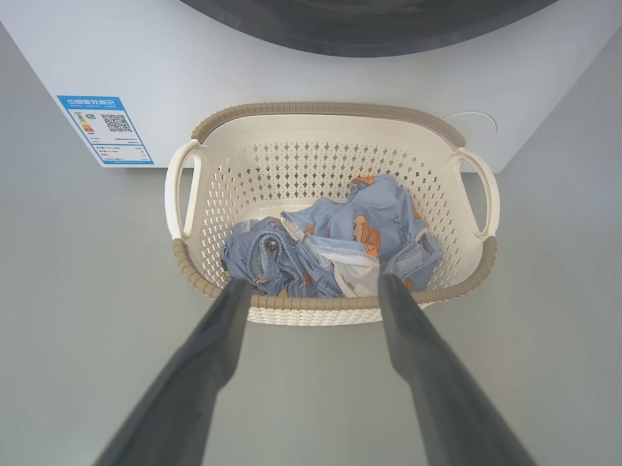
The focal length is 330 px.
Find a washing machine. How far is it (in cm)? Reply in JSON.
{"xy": [218, 65], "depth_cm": 30.4}
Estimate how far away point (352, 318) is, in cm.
29.9
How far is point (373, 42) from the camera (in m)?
0.26
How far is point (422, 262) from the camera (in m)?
0.34
